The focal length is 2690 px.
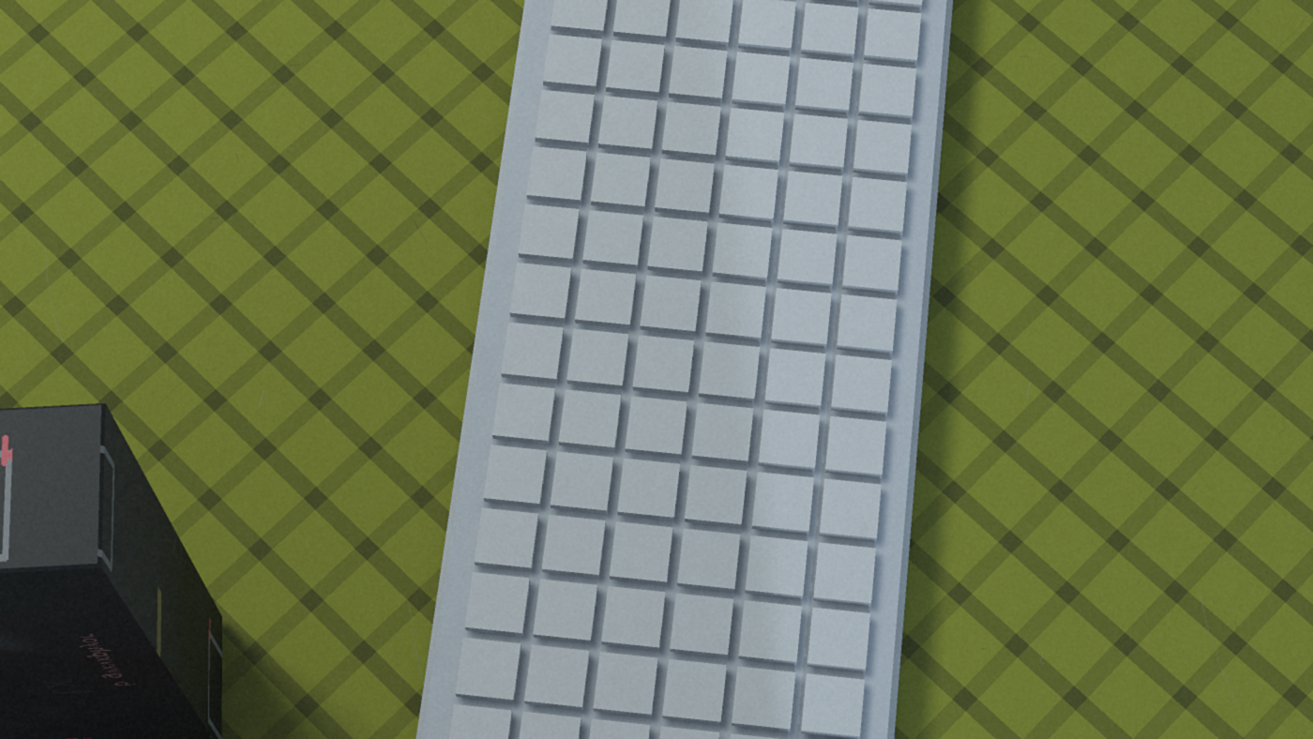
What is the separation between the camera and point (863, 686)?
0.737 meters

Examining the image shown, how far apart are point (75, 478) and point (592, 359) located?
0.682 ft

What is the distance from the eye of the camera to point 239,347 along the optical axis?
79.6 centimetres

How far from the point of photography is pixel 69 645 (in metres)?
0.647

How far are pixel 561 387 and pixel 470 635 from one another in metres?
0.078

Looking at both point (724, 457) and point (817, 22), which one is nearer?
point (724, 457)

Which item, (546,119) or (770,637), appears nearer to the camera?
(770,637)

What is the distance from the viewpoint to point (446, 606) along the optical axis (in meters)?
0.750

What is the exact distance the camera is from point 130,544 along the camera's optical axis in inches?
24.77

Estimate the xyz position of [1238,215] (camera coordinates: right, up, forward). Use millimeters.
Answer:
(175, 46, 810)

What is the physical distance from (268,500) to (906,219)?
20.3 centimetres

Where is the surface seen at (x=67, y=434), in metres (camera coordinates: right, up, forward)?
(-0.132, -0.015, 0.604)

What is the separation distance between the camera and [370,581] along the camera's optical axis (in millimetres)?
769

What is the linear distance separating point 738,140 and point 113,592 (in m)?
0.268

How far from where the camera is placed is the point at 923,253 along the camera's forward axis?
2.588 ft

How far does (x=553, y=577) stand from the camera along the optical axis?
0.753 m

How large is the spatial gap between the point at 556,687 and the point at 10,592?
0.593ft

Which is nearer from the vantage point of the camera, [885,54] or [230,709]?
[230,709]

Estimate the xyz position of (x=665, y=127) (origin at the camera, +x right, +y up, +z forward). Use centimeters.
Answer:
(0.3, 7.2, 80.2)

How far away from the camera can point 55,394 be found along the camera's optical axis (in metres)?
0.791

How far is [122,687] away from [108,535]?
0.092 meters
